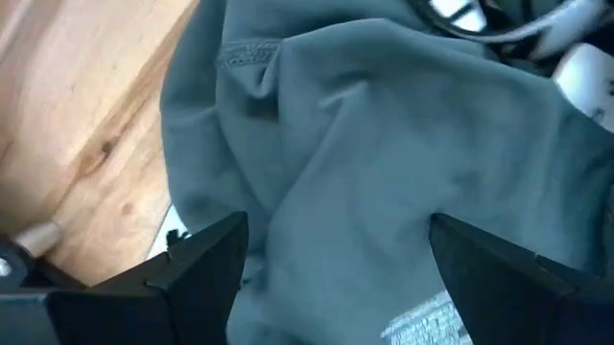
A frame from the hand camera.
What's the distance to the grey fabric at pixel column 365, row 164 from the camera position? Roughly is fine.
around 11cm

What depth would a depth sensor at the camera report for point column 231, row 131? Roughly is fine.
around 12cm

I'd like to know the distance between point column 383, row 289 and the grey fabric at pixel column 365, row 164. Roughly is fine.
around 5cm

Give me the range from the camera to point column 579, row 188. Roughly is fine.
around 12cm

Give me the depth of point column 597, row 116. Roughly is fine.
around 12cm

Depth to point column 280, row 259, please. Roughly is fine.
around 12cm

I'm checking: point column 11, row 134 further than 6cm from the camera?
yes

